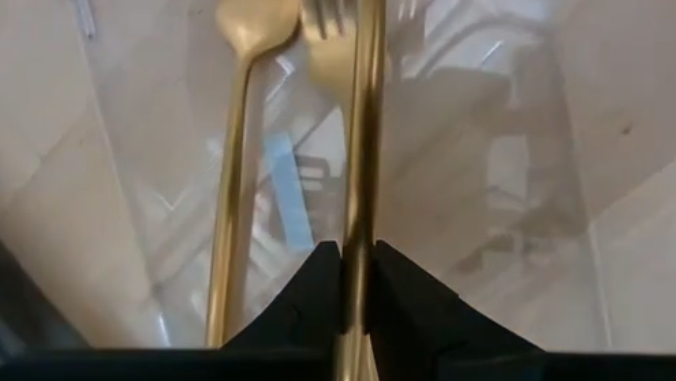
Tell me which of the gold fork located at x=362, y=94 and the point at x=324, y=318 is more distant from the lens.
The farther one is the gold fork located at x=362, y=94.

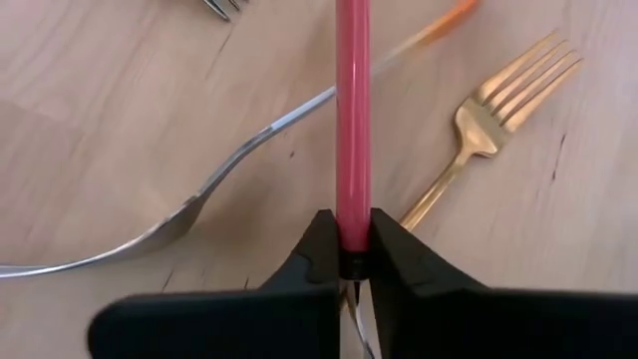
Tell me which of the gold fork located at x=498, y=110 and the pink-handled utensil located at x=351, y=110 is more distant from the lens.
The farther one is the gold fork.

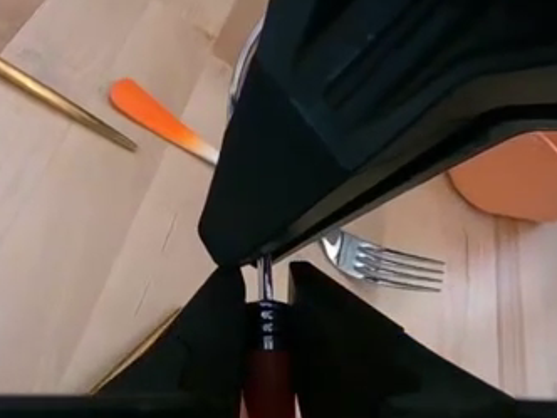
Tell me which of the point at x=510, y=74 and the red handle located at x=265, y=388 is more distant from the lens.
The farther one is the red handle located at x=265, y=388.

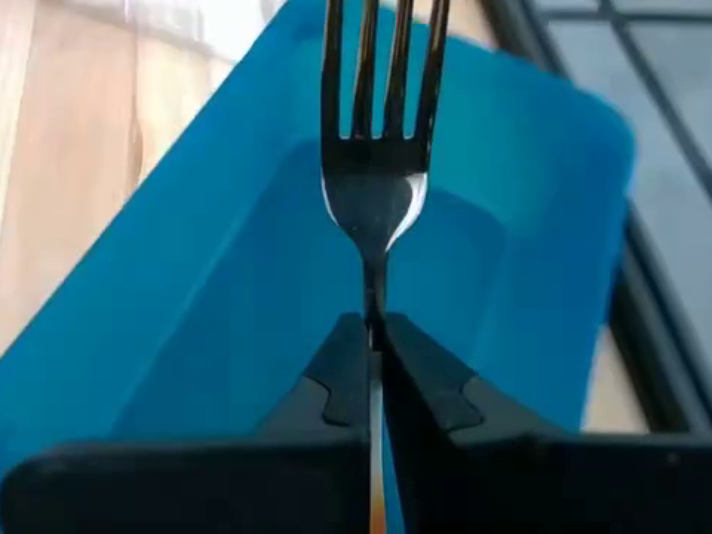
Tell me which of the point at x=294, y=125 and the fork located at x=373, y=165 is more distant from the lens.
The farther one is the point at x=294, y=125.

